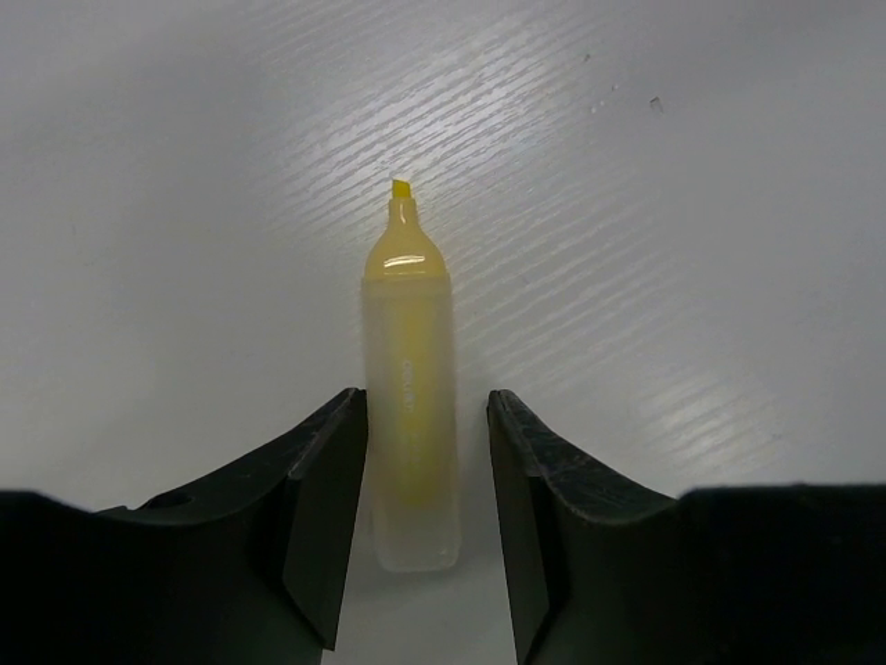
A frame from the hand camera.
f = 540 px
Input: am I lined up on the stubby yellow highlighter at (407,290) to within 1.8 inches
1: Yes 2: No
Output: 1
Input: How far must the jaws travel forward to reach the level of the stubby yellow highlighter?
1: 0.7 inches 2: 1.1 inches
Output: 1
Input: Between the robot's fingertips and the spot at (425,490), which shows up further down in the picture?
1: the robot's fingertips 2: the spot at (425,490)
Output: 2
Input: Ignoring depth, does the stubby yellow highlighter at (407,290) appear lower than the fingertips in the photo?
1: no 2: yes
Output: 1
